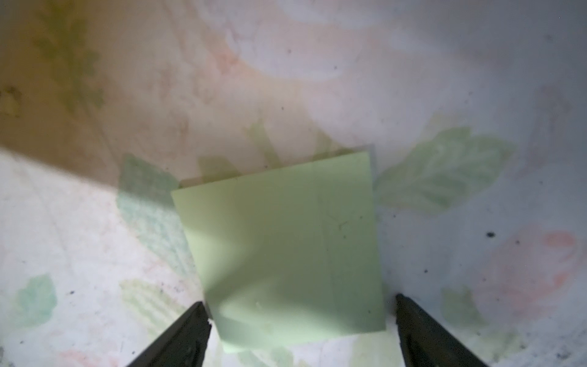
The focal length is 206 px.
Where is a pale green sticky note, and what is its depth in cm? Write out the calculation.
Pixel: (286, 247)
Opposite edges: (199, 276), (376, 240)
Apparent size = sqrt((376 - 199)^2 + (276 - 240)^2) = 181 px
Physical size ≈ 8.0 cm
Depth = focal length * physical size / apparent size = 206 * 8.0 / 181 = 9.1 cm
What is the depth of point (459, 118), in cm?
7.6
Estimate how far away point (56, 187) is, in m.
0.087
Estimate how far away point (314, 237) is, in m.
0.088
